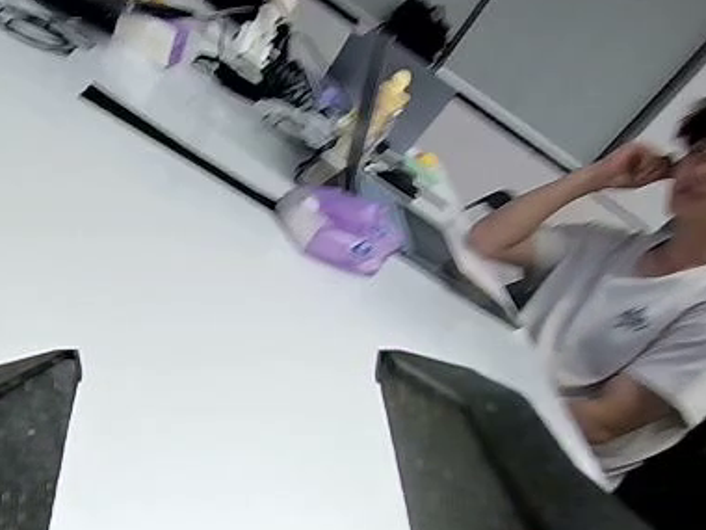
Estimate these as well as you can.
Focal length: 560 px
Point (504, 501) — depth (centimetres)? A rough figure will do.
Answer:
around 6 cm
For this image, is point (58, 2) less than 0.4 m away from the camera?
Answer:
no
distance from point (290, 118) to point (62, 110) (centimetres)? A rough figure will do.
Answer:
around 64 cm
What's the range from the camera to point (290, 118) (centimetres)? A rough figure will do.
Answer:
around 114 cm
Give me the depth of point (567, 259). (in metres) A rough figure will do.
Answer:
around 1.11 m
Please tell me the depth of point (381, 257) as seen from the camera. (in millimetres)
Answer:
around 662 mm
